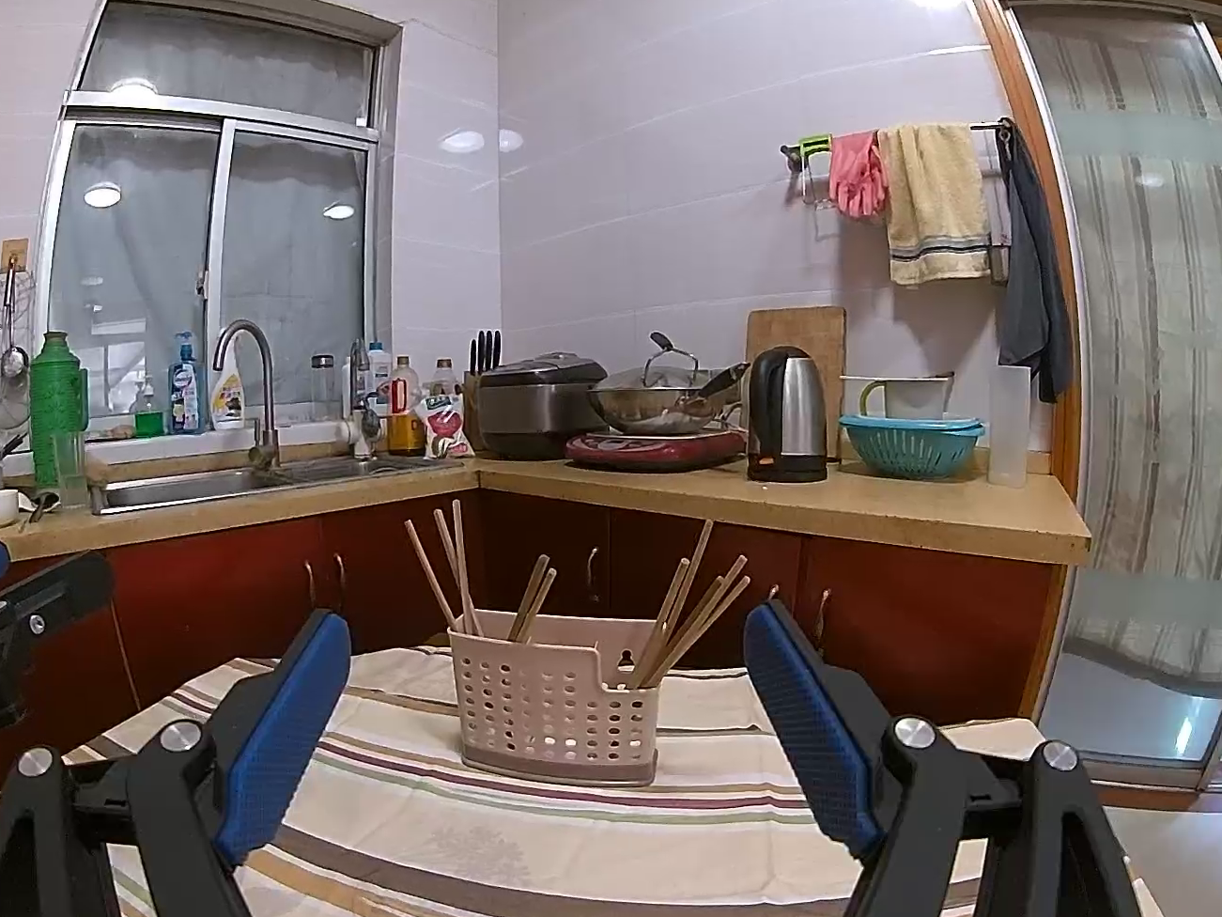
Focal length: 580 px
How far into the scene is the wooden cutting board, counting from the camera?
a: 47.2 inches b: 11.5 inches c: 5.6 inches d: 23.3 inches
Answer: a
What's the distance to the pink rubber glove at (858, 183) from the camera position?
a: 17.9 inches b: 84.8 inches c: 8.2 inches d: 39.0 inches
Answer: d
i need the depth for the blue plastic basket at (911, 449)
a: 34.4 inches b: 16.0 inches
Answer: a
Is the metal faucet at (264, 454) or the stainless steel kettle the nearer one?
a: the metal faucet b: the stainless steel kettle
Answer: b
